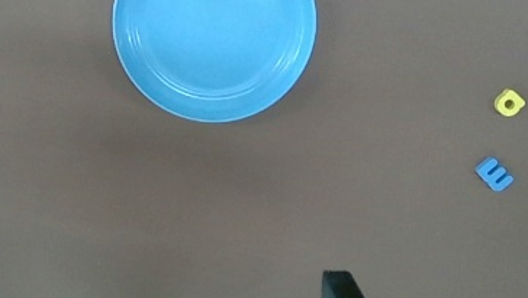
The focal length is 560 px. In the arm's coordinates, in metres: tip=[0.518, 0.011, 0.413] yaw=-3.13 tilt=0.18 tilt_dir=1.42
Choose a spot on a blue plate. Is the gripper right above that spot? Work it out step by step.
Blue plate: at (215, 16)
Spot straight below the gripper: (194, 22)
Error right in the image ≈ 0.020 m
Error up in the image ≈ 0.006 m
Image right, in the arm's axes = (cos(yaw), sin(yaw)) = (cos(-3.13), sin(-3.13)) = (-1.000, -0.012)
Image up, in the arm's axes = (-sin(yaw), cos(yaw)) = (0.012, -1.000)
Move = error right × image right + error up × image up = 0.020 × (-1.000, -0.012) + 0.006 × (0.012, -1.000) = (-0.020, -0.006) m
Goal = tip + move = (0.518, 0.011) + (-0.020, -0.006) = (0.498, 0.005) m
Length of the move = √((-0.020)² + (-0.006)²) = 0.021 m
Lined up (within 0.02 m)? 0.021 ≥ 0.02, so no
